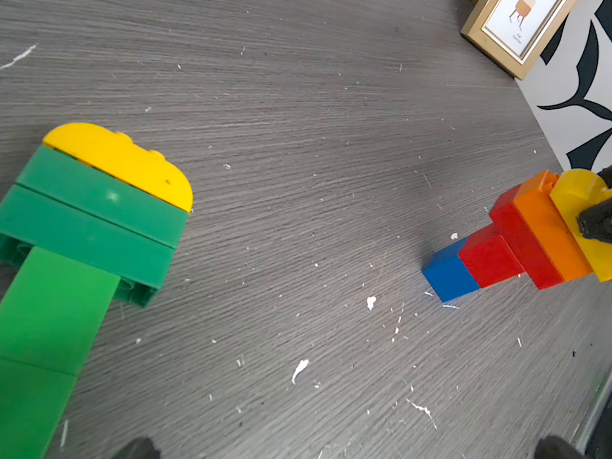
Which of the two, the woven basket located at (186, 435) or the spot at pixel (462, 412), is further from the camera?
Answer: not in frame
